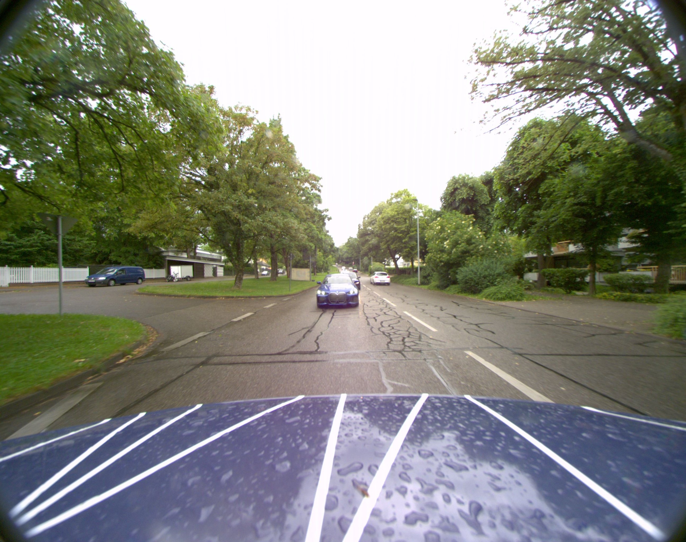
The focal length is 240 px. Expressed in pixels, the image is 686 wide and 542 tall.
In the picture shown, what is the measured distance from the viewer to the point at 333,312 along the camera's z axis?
32.5ft

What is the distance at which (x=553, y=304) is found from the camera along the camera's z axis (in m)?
11.2

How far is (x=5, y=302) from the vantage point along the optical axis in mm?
10706

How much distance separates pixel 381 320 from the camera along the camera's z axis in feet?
26.2

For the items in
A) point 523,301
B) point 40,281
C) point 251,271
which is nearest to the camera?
point 523,301

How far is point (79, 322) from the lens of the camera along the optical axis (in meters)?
6.99

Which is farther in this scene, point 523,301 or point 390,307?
point 523,301

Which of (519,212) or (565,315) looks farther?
(519,212)

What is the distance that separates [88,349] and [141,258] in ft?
109

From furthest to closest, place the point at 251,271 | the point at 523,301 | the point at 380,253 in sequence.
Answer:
the point at 251,271, the point at 380,253, the point at 523,301

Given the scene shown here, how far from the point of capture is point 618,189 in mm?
11041

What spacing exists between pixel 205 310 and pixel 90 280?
18.0 meters

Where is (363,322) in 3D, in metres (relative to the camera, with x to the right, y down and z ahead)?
(0.63, 1.59, 7.87)

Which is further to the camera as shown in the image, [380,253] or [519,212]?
[380,253]

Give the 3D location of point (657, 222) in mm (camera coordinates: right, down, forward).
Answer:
(14296, -2331, 10989)

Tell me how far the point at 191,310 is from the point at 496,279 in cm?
1563

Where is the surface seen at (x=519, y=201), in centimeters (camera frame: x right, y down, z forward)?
(1233, -508, 1700)

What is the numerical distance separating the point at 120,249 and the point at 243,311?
29429 millimetres

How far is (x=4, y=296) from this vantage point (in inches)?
521

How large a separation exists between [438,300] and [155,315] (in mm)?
13058

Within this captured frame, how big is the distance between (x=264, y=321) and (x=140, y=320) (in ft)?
13.8

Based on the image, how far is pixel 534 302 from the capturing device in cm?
1200

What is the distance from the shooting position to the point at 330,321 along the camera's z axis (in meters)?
8.00
